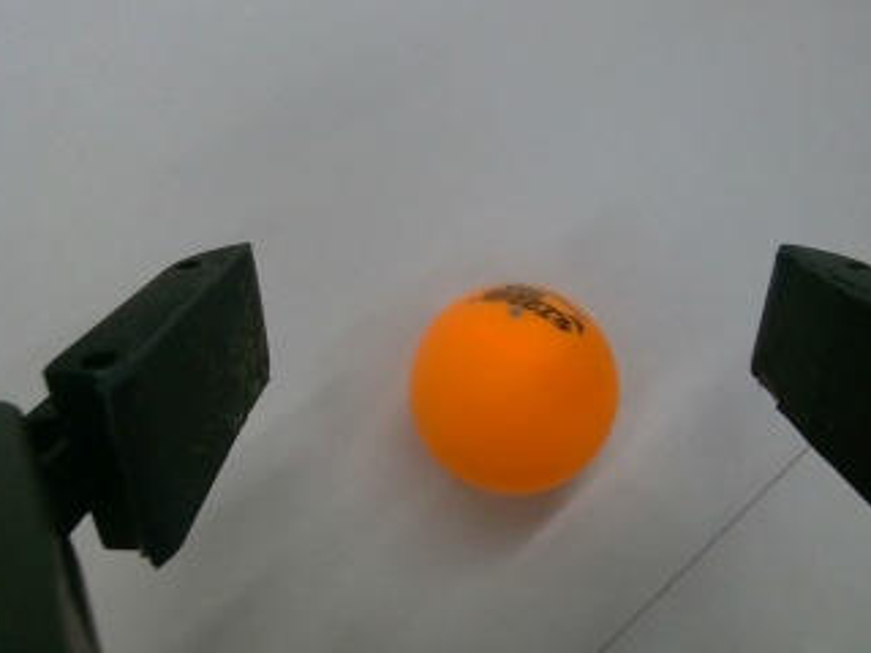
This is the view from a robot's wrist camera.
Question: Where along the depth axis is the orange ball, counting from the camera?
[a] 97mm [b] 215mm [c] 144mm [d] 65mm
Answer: a

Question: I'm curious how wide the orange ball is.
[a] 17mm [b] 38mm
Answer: b

